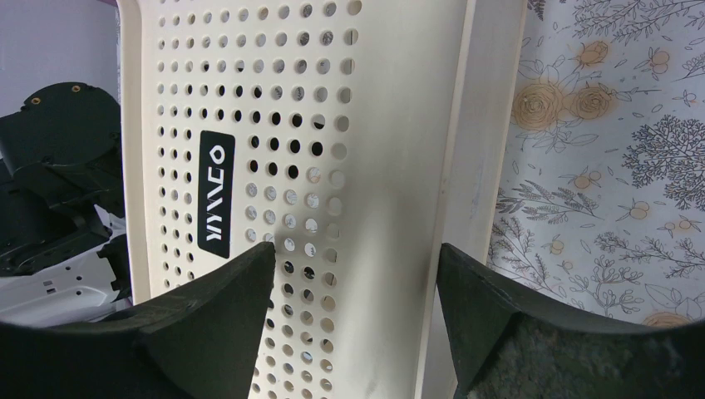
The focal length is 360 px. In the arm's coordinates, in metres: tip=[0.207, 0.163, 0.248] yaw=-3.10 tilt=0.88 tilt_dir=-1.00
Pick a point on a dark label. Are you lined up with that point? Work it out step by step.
Dark label: at (216, 151)
Going straight down, the gripper lands at: (354, 247)
Offset right in the image ≈ -0.064 m
Offset up in the image ≈ 0.041 m
Image right, in the arm's axes = (cos(yaw), sin(yaw)) = (cos(-3.10), sin(-3.10)) = (-0.999, -0.042)
Image up, in the arm's axes = (-sin(yaw), cos(yaw)) = (0.042, -0.999)
Move = offset right × image right + offset up × image up = -0.064 × (-0.999, -0.042) + 0.041 × (0.042, -0.999) = (0.066, -0.038) m
Target = tip + move = (0.207, 0.163) + (0.066, -0.038) = (0.273, 0.125) m
Length of the move = √(0.066² + (-0.038)²) = 0.076 m
Lined up (within 0.02 m)? 0.076 ≥ 0.02, so no
